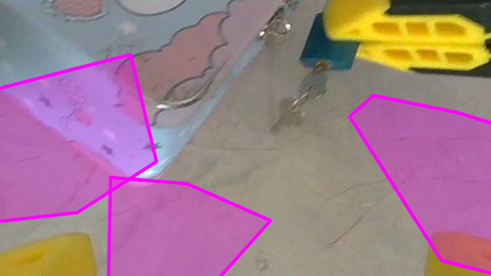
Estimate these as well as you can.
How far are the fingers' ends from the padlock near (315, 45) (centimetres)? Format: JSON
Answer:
{"value_cm": 13.0}
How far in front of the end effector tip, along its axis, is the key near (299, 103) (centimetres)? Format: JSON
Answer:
{"value_cm": 14.6}
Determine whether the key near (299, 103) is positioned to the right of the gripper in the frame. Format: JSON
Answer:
{"value": true}
